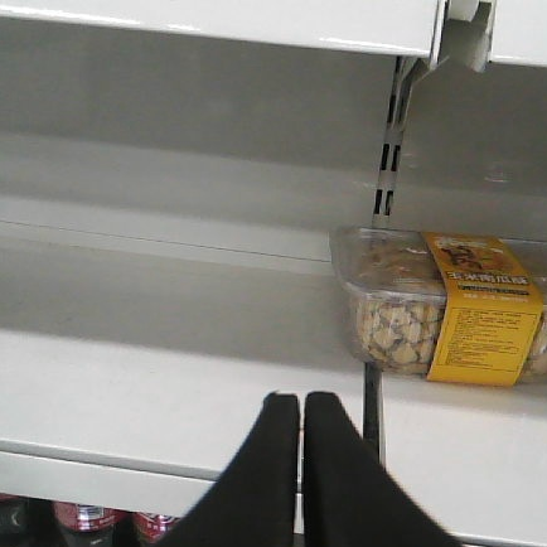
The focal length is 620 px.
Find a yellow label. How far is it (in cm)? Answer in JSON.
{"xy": [493, 314], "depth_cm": 48.1}
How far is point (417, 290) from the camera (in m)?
0.487
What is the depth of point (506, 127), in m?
0.632
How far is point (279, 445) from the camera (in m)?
0.094
